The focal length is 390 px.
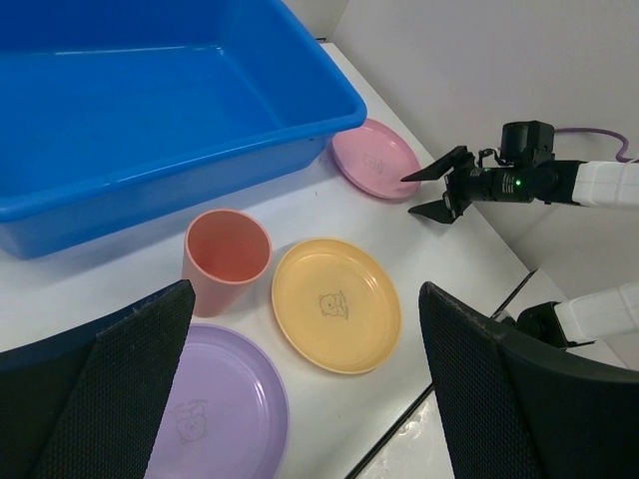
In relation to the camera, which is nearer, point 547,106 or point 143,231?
point 143,231

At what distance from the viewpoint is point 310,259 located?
577 millimetres

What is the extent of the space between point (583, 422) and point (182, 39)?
2.573ft

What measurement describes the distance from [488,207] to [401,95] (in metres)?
0.320

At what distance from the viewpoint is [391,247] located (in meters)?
0.668

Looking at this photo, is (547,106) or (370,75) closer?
(547,106)

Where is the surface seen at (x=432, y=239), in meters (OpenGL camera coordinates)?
(0.210, 0.006, -0.726)

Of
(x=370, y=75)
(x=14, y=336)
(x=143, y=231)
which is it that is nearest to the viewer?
(x=14, y=336)

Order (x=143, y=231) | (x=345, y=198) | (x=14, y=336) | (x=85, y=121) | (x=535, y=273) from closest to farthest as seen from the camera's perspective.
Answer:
(x=14, y=336)
(x=143, y=231)
(x=85, y=121)
(x=345, y=198)
(x=535, y=273)

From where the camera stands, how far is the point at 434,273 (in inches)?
26.90

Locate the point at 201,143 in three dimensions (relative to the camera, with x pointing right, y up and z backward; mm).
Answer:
(-182, 154, -602)

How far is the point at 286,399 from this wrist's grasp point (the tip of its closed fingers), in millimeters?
333

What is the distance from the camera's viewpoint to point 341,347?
52.8 cm

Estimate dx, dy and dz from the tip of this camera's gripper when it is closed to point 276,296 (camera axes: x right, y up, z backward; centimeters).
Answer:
(-5.1, -5.4, -36.8)

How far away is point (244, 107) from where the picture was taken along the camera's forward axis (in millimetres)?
684

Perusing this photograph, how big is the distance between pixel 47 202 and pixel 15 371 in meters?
0.308

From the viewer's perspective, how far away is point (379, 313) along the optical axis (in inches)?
22.92

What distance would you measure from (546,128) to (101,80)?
66.6 centimetres

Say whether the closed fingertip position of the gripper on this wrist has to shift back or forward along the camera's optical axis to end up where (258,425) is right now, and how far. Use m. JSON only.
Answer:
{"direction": "forward", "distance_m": 0.283}

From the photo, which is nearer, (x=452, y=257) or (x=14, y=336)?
(x=14, y=336)

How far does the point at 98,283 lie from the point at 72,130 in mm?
227

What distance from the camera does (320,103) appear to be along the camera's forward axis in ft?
2.070

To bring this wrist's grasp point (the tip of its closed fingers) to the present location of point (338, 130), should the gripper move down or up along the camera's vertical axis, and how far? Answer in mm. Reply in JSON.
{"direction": "up", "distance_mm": 174}

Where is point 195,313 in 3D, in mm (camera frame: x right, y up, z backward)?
(-147, -84, -464)

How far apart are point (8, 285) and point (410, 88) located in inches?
31.81

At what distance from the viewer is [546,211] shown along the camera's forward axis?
0.766 meters

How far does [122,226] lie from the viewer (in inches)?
18.48
